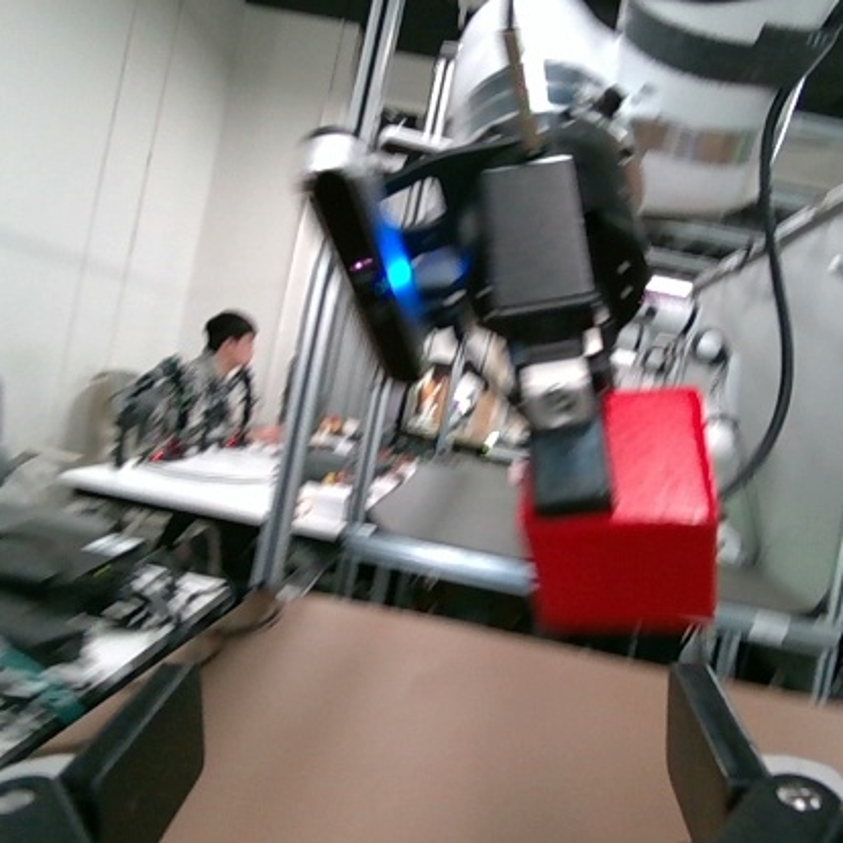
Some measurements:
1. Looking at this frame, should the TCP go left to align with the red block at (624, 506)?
No
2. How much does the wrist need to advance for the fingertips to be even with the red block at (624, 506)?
6.4 in forward.
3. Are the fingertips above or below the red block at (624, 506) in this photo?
Below.
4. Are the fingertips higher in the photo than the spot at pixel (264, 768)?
Yes.
